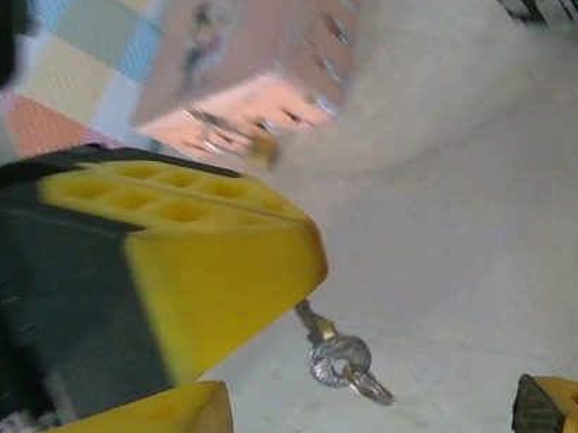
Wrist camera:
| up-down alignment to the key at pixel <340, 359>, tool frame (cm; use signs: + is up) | -2.0 |
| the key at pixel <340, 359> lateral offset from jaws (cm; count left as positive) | 0.8 |
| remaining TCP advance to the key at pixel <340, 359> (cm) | 3.4 |
